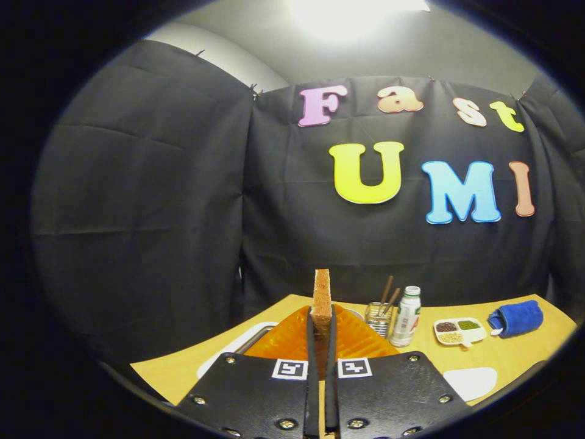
The z-distance from the camera to the small bottle at pixel <406, 317> is 37 cm.
From the look of it, the point at <349, 110> is 87 cm from the camera.
From the small bottle at pixel <406, 317> to the point at <194, 227> it is 87 cm.
Looking at the point at <493, 207> and the point at <214, 302>, the one further back is the point at <214, 302>.
Of the point at <249, 110> and the point at <194, 227>, the lower depth value goes to the point at <194, 227>.
The camera's distance to the point at <216, 275> comes out to 91 cm.
From the look of it, the point at <319, 217> is 87 cm from the camera.
A straight line from the point at <319, 217> to the point at <249, 110> would be 87 cm long.
